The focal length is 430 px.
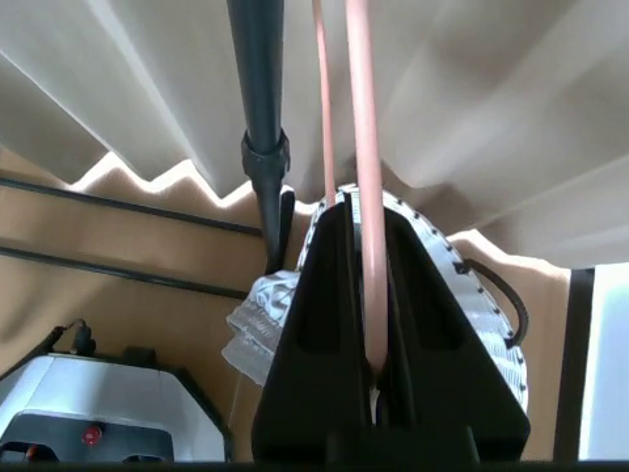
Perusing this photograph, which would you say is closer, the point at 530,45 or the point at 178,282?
the point at 530,45

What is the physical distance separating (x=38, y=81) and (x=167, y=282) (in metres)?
0.567

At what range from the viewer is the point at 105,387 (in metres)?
0.750

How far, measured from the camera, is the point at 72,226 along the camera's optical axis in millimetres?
1072

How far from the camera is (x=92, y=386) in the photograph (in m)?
0.749

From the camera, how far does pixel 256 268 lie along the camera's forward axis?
1.090m

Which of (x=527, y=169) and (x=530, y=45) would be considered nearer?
(x=530, y=45)

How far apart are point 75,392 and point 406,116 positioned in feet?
2.341

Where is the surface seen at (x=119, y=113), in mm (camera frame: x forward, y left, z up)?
(744, 336, 213)

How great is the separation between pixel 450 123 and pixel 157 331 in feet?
2.796

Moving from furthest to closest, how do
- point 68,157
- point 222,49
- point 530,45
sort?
point 68,157
point 222,49
point 530,45

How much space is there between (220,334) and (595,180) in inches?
33.59

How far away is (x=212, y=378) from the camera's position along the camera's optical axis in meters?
1.039

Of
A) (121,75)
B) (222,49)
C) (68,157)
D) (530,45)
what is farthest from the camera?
(68,157)

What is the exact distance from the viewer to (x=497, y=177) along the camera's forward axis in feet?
2.106

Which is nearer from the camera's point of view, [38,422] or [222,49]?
[222,49]

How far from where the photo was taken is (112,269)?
1.057m

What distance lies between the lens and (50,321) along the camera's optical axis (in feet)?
3.395

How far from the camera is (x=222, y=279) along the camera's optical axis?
107.9 centimetres

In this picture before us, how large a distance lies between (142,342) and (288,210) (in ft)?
1.582

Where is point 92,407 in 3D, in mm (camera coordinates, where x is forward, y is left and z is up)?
(744, 384, -297)

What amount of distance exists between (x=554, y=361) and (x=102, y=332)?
1170 mm

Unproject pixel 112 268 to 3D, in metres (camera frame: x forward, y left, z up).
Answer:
(1.059, 0.496, -0.078)
